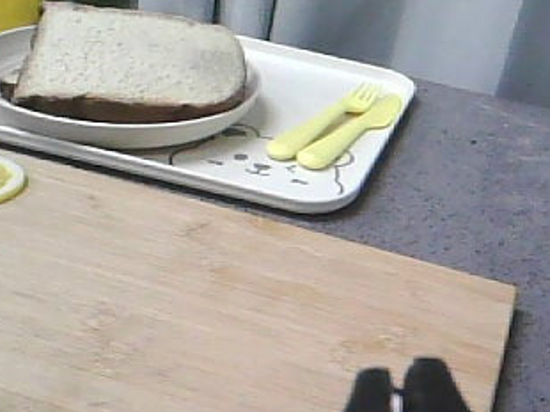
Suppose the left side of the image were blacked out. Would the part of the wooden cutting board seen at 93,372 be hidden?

Yes.

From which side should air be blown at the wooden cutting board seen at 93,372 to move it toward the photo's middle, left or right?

Left.

